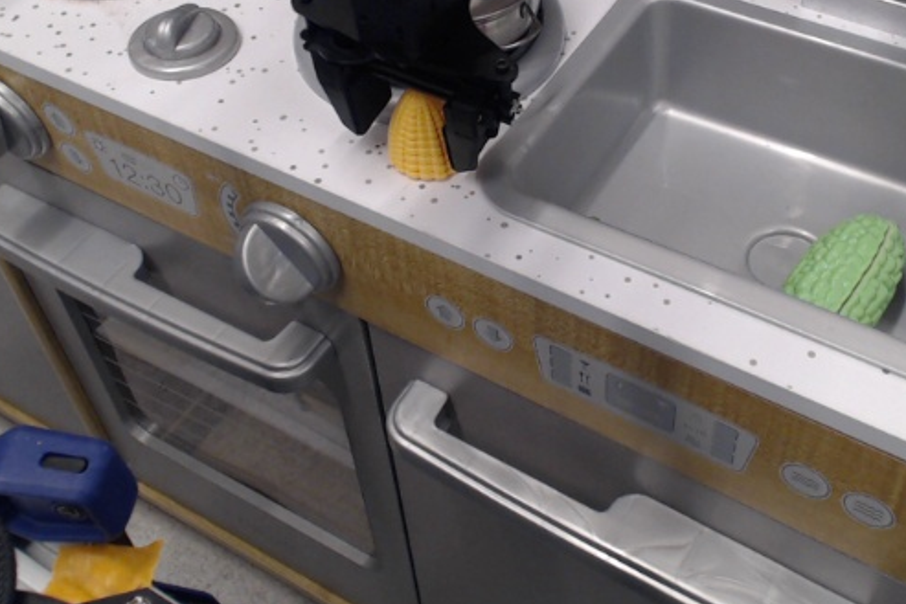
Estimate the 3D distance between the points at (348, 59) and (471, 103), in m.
0.062
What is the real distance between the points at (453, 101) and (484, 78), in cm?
2.0
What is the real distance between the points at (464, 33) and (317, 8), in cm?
6.3
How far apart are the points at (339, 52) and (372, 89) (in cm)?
3.4
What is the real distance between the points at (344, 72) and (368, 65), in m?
0.010
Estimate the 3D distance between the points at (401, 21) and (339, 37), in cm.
5.2
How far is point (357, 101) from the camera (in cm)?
49.0
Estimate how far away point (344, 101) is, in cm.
48.4
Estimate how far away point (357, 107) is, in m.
0.492
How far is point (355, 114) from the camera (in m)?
0.492
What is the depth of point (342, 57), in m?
0.467
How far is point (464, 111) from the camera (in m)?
0.446
